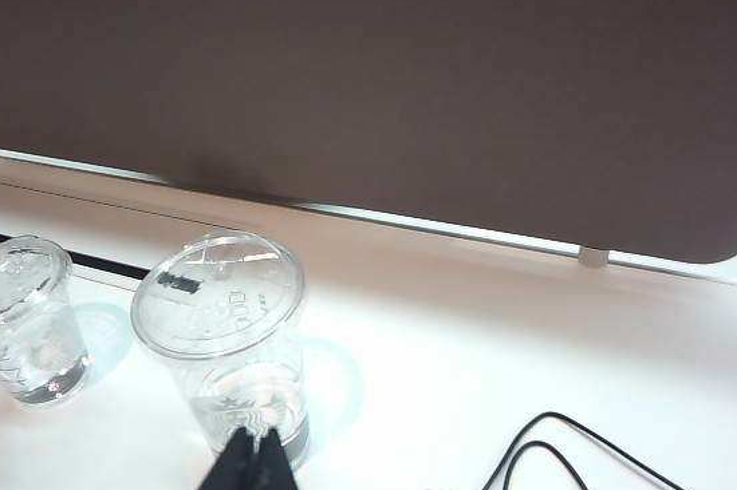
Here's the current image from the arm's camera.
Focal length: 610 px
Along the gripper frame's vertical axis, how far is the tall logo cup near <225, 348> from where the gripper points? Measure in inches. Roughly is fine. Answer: down by 5
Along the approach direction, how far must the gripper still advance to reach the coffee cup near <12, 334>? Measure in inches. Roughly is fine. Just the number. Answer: 10
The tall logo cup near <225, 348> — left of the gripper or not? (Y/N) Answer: Y
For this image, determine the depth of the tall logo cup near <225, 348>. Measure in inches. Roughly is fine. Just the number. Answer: 12
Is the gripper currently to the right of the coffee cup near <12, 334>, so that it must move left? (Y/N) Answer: Y
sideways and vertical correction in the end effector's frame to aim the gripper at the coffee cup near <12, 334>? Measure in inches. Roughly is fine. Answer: left by 8; down by 8
